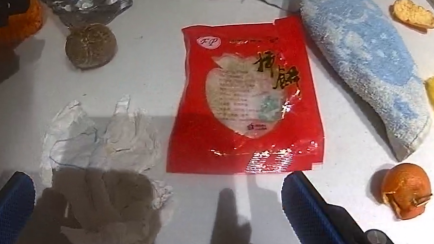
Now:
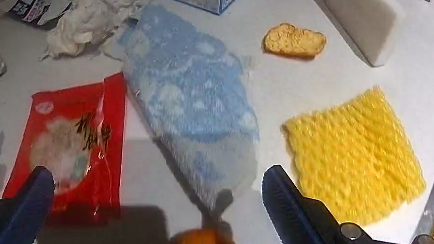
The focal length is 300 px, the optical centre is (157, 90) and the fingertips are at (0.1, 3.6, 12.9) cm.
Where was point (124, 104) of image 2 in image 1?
[304, 47]
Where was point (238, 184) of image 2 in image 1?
[425, 124]
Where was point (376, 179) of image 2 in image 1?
out of view
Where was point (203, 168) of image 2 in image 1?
[402, 107]
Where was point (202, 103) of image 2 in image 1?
[382, 52]
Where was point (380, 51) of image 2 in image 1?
out of view
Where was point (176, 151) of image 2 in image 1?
[375, 91]
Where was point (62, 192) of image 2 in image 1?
[259, 133]
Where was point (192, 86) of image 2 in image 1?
[372, 36]
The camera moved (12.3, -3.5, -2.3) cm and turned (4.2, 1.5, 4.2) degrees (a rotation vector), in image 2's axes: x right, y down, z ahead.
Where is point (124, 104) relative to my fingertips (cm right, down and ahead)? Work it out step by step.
In image 1: (304, 47)
Lens distortion: too large to triangulate
Depth ≈ 22.3 cm
Right of the camera = (x - centre x) · depth / focal length = (124 - 157) · 22.3 / 300 = -2.5 cm
Down from the camera = (y - centre y) · depth / focal length = (104 - 90) · 22.3 / 300 = 1.0 cm
From the fingertips = (right, down, depth) - fingertips = (-2.5, 1.0, 22.3) - (0.1, 3.6, 12.9) = (-2.6, -2.6, 9.4) cm
Would the fingertips close on that exact spot? no
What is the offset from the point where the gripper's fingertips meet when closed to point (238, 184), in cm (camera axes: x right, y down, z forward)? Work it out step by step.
In image 1: (425, 124)
Lens distortion: too large to triangulate
Depth ≈ 15.8 cm
Right of the camera ≈ 4.5 cm
Down from the camera ≈ 5.3 cm
From the fingertips = (right, down, depth) - fingertips = (4.5, 5.3, 15.8) - (0.1, 3.6, 12.9) = (4.4, 1.7, 2.9) cm
Would the fingertips close on that exact spot? no
